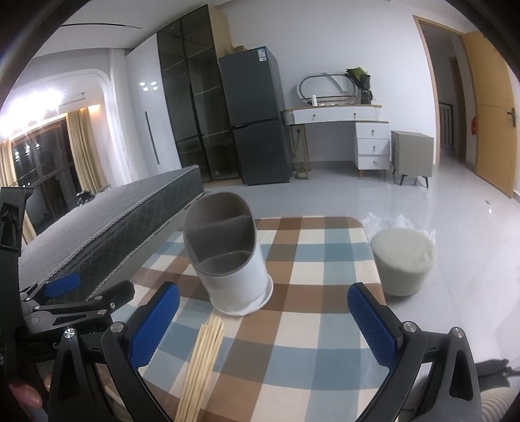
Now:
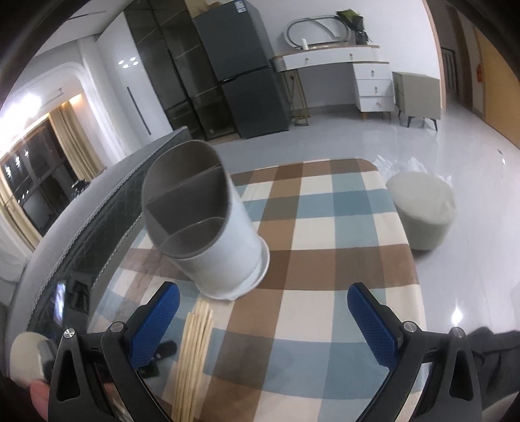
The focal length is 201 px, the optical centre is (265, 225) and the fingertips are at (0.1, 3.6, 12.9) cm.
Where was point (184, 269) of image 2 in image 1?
[209, 285]
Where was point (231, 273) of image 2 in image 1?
[245, 294]
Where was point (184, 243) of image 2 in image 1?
[215, 266]
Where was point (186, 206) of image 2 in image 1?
[218, 240]
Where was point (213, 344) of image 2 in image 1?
[223, 349]
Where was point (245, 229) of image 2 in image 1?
[260, 263]
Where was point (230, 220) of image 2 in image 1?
[254, 254]
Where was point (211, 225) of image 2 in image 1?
[240, 256]
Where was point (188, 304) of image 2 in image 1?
[202, 318]
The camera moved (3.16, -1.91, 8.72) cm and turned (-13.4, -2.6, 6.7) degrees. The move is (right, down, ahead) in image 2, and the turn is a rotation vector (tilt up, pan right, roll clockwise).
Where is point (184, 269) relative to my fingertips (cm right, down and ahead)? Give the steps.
Match in image 1: (209, 285)
Lens distortion: too large to triangulate
Depth by eye ≈ 20.6 cm
Right of the camera ≈ -9.0 cm
Down from the camera ≈ 4.8 cm
From the fingertips = (right, down, depth) - fingertips = (-9.0, 4.8, 20.6) - (0.1, 3.6, 12.9) = (-9.1, 1.2, 7.7) cm
Between the fingers? no
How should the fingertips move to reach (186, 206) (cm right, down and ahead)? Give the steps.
Match in image 1: (218, 240)
Lens distortion: too large to triangulate
Depth by eye ≈ 22.0 cm
Right of the camera ≈ -9.2 cm
Down from the camera ≈ -2.2 cm
From the fingertips = (right, down, depth) - fingertips = (-9.2, -2.2, 22.0) - (0.1, 3.6, 12.9) = (-9.3, -5.8, 9.1) cm
Between the fingers? no
